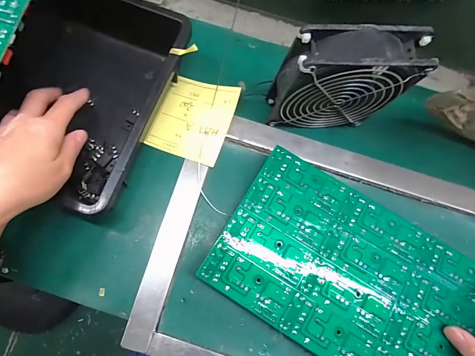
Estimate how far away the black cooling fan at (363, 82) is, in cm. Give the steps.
Opposite edges: (279, 67), (436, 67)
Physical size ≈ 16.8 cm
Size in pixels = 436 − 279 = 157 px
Focal length ≈ 270 px
Depth = focal length × physical size / size in pixels = 270 × 16.8 / 157 = 28.9 cm
